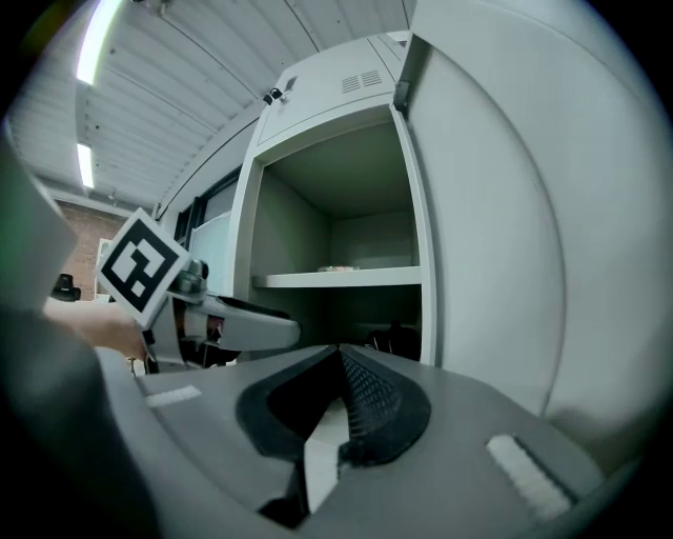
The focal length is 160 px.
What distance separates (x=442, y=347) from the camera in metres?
0.105

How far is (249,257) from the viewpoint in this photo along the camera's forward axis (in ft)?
0.754

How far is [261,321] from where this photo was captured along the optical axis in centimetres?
13.9

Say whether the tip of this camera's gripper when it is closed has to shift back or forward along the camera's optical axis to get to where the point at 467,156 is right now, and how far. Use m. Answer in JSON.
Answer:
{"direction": "back", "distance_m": 0.029}

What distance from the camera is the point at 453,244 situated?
104mm

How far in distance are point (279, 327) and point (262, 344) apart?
0.024 metres

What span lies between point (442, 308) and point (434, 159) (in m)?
0.128

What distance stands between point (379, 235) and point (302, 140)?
397 mm

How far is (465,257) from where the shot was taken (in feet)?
0.305

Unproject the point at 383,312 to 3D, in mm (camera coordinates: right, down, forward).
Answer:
(148, 146, 497)

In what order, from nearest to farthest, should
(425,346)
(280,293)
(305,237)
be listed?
(425,346) < (280,293) < (305,237)

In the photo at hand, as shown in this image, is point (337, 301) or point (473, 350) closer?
point (473, 350)

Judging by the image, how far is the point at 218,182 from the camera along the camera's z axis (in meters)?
1.826

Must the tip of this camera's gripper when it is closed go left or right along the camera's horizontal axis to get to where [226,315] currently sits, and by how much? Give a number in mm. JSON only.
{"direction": "left", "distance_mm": 94}

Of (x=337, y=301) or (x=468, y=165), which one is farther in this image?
(x=337, y=301)

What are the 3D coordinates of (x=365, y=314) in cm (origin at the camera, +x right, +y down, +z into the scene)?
(9.3, 15.8, 51.9)

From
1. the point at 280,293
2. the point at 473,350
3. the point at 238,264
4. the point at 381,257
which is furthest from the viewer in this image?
the point at 381,257

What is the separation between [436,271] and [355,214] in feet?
1.534

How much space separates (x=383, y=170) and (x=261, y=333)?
13.77 inches

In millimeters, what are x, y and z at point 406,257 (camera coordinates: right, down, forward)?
(224, -33, 496)

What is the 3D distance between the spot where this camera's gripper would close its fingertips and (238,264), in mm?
187

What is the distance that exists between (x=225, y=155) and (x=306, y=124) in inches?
83.18

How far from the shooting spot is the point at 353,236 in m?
0.577

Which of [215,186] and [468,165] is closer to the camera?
[468,165]

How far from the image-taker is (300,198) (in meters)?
0.407

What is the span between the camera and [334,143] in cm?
21.6

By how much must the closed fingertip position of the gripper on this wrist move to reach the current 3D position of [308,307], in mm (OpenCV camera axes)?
(-73, 57, 314)
